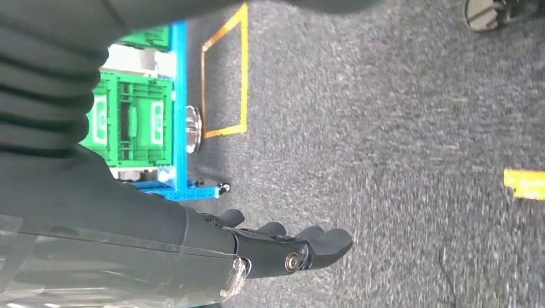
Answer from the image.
the point at 523,170 depth: 31.1 centimetres
the point at 205,30 camera depth: 106.2 centimetres
the point at 403,129 z-depth: 42.8 centimetres
nearest to cam (the point at 520,203|the point at 335,97): the point at 520,203
the point at 271,156 distance from viewpoint: 72.4 centimetres
distance from camera to the point at 364,246: 49.1 centimetres
